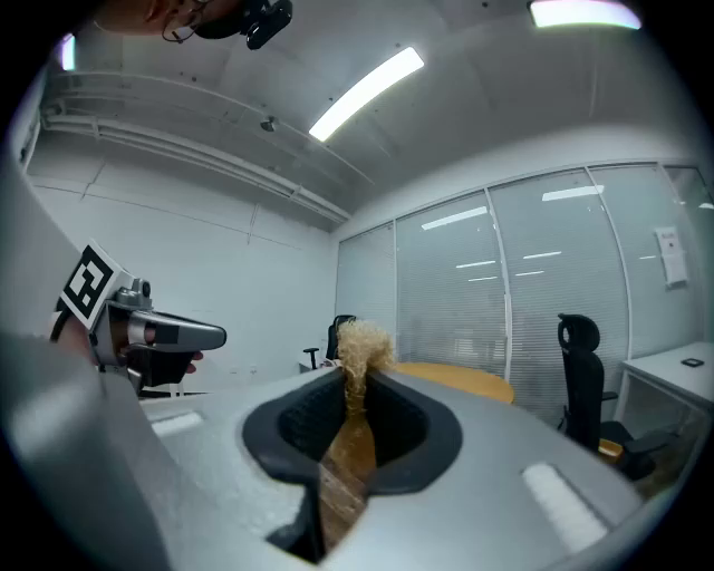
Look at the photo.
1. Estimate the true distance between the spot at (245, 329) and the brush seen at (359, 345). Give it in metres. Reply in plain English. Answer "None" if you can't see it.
The straight-line distance between the spot at (245, 329) and the brush seen at (359, 345) is 2.38 m.
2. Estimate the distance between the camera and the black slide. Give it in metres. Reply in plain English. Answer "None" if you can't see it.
None
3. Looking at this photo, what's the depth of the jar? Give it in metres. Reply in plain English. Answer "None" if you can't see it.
None
